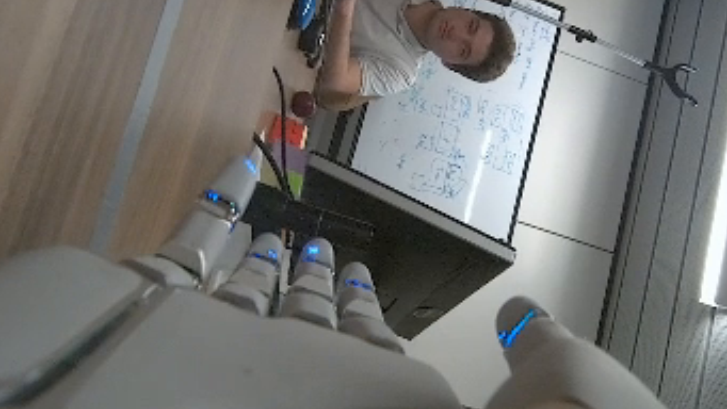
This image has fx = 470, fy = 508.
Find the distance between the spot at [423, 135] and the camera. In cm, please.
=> 204.1 centimeters.
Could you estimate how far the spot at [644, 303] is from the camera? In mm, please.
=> 2008 millimeters.
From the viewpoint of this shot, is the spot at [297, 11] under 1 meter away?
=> Yep.
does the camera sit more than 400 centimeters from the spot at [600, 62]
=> Nope.
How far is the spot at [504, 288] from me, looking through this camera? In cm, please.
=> 227.8 centimeters.
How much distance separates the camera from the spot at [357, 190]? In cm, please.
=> 75.8 centimeters.
